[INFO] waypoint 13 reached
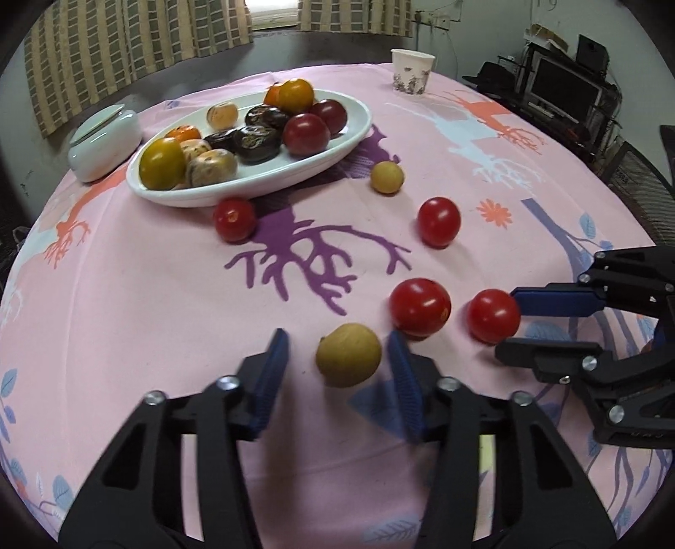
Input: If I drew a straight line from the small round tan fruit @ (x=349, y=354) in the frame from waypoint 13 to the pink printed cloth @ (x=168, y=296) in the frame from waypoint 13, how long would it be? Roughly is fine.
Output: approx. 12 centimetres
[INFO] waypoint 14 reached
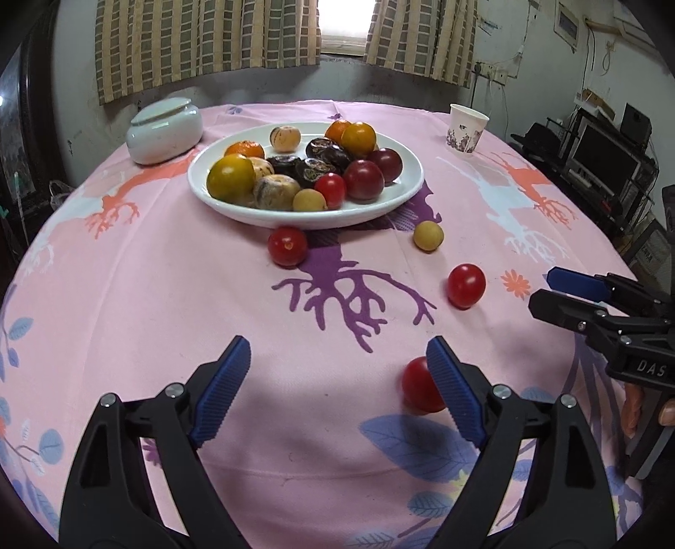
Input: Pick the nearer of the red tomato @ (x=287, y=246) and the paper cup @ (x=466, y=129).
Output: the red tomato
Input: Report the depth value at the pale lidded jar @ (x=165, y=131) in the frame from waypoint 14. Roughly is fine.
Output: approx. 28 centimetres
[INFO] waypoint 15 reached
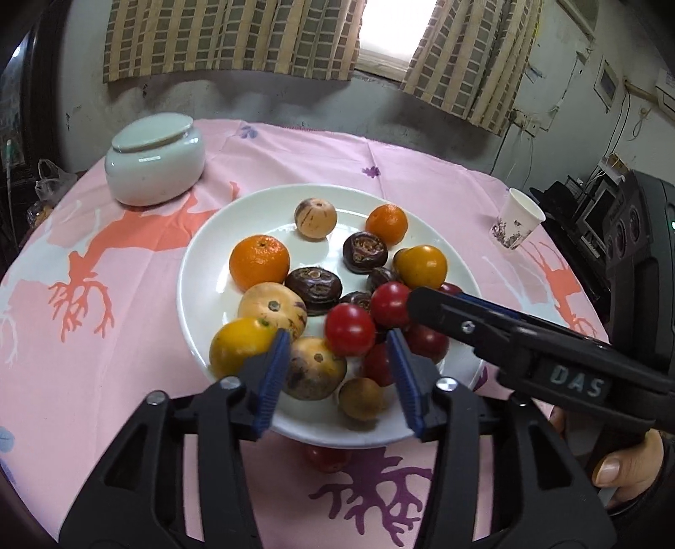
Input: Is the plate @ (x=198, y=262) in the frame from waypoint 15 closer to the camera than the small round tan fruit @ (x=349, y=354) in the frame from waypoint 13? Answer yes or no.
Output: no
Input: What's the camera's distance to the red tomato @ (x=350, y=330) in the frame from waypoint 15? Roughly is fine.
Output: approx. 14 centimetres
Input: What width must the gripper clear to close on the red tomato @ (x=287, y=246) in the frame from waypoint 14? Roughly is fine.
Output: approx. 3 centimetres
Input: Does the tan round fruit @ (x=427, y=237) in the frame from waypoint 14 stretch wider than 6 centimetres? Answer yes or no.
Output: no
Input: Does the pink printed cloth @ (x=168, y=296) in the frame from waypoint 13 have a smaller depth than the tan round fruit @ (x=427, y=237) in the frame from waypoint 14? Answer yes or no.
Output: yes
